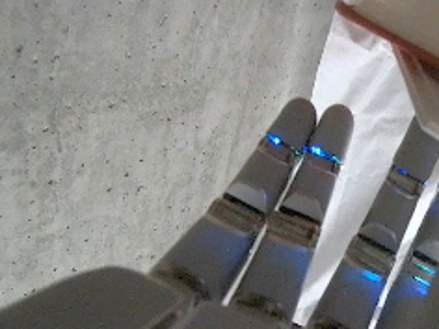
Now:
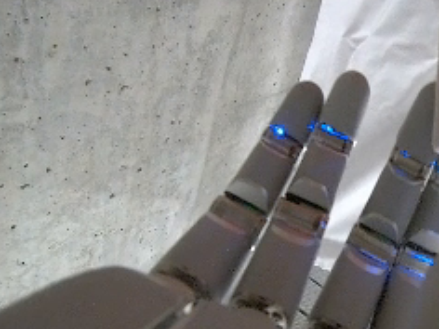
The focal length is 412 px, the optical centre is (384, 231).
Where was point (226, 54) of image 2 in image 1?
[229, 144]
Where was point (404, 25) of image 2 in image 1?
[389, 101]
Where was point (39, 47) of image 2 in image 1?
[70, 168]
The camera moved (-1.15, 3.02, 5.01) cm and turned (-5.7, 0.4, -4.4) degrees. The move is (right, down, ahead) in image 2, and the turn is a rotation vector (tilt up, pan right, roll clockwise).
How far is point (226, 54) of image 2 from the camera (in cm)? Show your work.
Match in image 1: (229, 144)
Lens distortion: small, but non-square pixels can throw off triangulation
Depth by eye ≈ 72.2 cm
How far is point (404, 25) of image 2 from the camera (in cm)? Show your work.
Match in image 1: (389, 101)
Lens distortion: small, but non-square pixels can throw off triangulation
Depth by eye ≈ 81.3 cm
